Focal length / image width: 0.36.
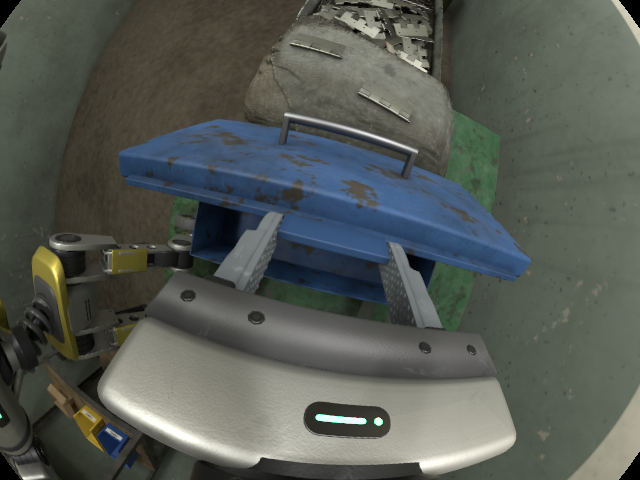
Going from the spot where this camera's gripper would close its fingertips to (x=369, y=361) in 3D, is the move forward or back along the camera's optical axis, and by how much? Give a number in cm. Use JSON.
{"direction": "back", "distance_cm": 9.9}

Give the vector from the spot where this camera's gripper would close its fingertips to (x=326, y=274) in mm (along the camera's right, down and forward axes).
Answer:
(4, 67, 299)

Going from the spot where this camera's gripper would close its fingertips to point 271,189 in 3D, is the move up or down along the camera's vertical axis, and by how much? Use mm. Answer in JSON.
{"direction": "up", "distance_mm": 34}

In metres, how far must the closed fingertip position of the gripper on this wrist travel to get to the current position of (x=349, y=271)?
0.335

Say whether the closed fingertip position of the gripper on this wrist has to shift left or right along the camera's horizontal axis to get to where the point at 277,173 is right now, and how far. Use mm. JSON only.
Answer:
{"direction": "left", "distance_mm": 38}

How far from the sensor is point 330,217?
156 mm

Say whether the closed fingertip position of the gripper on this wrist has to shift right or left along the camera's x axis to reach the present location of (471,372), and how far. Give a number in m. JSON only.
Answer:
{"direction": "right", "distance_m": 0.038}

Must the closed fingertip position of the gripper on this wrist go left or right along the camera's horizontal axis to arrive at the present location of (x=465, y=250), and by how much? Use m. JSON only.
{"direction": "right", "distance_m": 0.108}

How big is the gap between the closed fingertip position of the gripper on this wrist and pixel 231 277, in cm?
8.2

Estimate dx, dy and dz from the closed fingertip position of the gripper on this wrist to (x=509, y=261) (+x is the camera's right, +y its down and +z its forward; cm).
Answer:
(16.5, 1.9, 0.9)

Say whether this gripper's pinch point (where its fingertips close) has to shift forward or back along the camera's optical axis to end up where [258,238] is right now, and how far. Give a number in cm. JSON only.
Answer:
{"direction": "back", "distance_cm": 4.0}

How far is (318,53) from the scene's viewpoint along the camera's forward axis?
34.1cm

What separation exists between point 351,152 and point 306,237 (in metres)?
0.175

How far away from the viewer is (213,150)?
16.9cm

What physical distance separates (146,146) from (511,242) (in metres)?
0.359

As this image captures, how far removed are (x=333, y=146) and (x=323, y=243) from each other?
180 millimetres

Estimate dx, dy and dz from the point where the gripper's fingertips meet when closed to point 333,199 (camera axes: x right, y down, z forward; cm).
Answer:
(0.0, -2.7, -0.4)

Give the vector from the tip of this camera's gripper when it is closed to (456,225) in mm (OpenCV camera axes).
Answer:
(99, -12, 9)

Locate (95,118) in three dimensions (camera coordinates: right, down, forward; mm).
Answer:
(-1728, -935, 988)

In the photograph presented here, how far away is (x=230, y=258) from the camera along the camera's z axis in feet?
0.310
